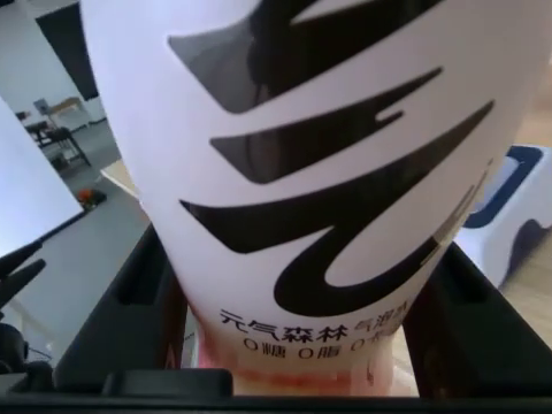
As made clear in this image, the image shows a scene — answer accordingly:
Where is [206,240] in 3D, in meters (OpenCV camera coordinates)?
(-0.012, 0.006, 0.064)

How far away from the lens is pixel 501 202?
9.78 inches

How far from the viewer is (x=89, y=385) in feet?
0.20

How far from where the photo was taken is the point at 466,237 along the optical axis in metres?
0.24

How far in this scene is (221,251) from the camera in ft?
0.21

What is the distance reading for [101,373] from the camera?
6.4cm

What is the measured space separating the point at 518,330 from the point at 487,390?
1.6cm

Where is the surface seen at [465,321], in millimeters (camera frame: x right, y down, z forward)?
(38, 23, 76)

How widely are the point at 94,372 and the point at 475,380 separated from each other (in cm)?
6.6

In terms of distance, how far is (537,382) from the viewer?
2.56 inches

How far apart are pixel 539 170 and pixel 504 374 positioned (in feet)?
0.82

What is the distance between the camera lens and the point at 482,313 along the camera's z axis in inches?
3.08

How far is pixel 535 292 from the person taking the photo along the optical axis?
0.848 feet

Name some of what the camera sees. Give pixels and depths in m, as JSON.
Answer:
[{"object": "scanner", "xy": [516, 212], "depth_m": 0.252}]
